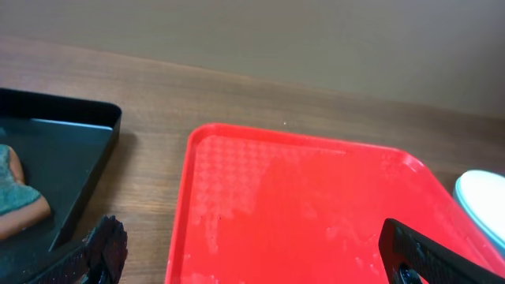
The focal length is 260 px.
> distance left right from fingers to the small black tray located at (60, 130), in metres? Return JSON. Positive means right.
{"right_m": -0.251}
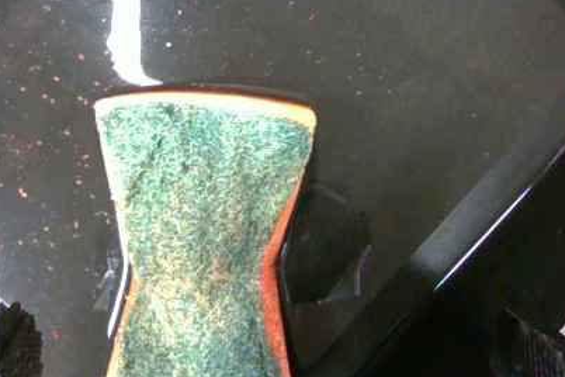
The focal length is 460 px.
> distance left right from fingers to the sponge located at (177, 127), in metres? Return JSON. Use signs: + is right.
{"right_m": -0.023}
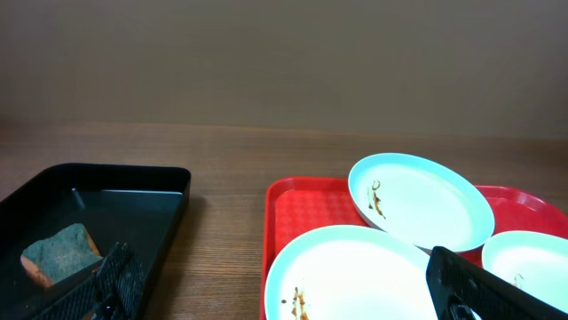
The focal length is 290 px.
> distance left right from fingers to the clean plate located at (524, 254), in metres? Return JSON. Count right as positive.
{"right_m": 0.275}
